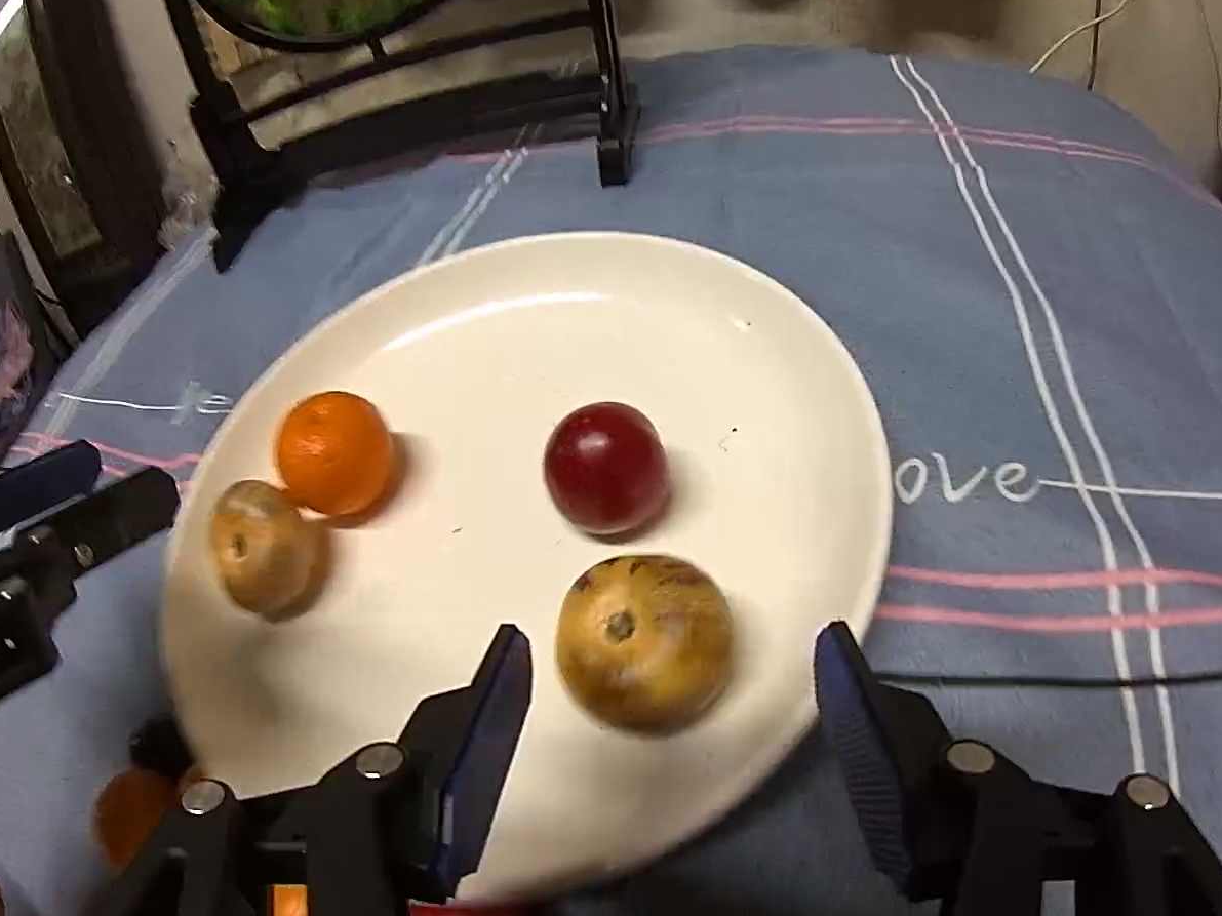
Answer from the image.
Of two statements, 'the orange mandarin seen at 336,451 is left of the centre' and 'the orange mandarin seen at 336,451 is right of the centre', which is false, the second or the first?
the second
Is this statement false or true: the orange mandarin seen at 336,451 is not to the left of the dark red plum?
false
